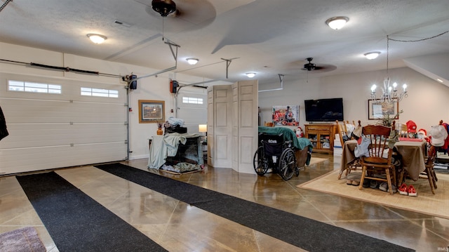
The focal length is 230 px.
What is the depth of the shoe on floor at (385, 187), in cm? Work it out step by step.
Opposite edges: (379, 184), (397, 190)
Physical span ≈ 32.4 cm
Span in the image = √((397 − 379)² + (190 − 184)²) = 19 px
Depth = focal length × physical span / span in the image = 230 × 32.4 / 19 = 392.2 cm
